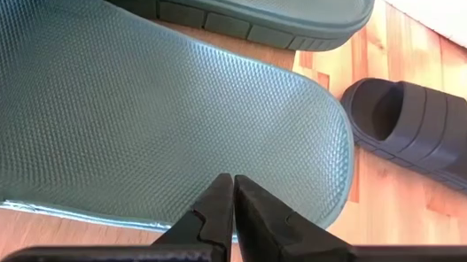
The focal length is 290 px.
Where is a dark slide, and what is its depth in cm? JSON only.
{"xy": [408, 117], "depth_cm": 30.6}
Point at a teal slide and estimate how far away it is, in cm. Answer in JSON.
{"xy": [93, 112], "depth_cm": 10.8}
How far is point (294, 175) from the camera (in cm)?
11.7
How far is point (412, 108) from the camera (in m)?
0.31
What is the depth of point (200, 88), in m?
0.12
